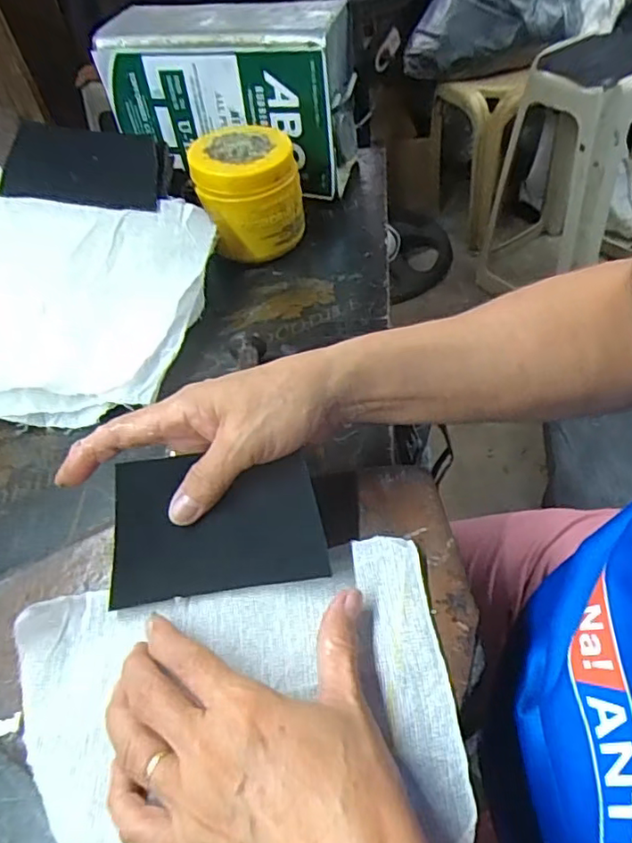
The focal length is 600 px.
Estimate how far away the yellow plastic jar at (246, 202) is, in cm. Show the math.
Opposite edges: (246, 125), (246, 263)
Actual span ≈ 13.1 cm
Span in pixels = 263 - 125 = 138 px
Distance = focal length · actual span / span in pixels = 600 · 13.1 / 138 = 57.0 cm
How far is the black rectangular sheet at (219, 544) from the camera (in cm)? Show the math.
Opposite edges: (114, 538), (318, 507)
Actual span ≈ 11.3 cm
Span in pixels = √((318 - 114)² + (538 - 507)²) = 206 px
Distance = focal length · actual span / span in pixels = 600 · 11.3 / 206 = 32.9 cm
